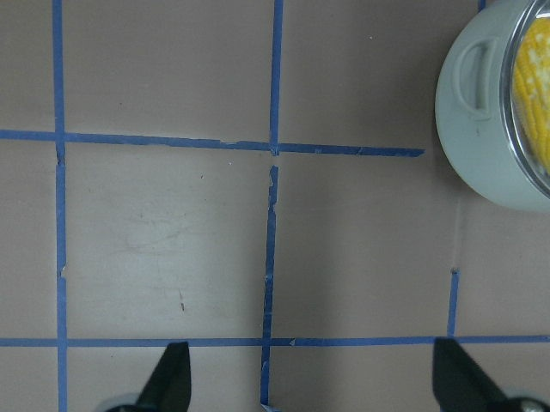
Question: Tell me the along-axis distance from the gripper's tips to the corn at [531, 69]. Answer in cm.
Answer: 25.6 centimetres.

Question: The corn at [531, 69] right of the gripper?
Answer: Yes.

